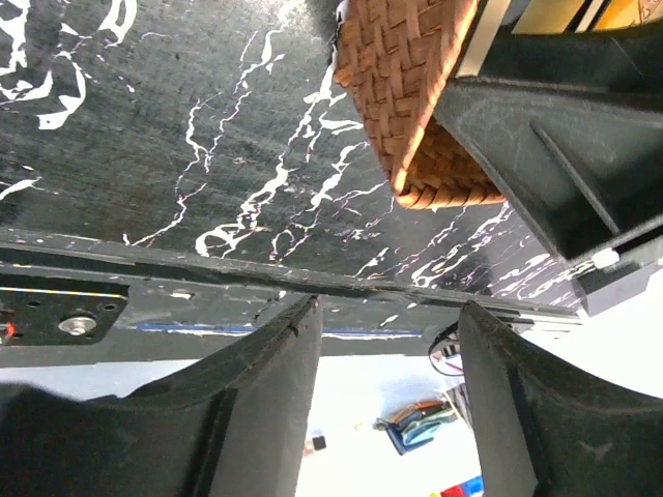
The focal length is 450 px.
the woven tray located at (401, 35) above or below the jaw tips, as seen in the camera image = Above
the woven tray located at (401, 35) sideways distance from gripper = Right by 0.005 m
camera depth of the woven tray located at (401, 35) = 0.155 m
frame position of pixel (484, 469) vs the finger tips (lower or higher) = Lower
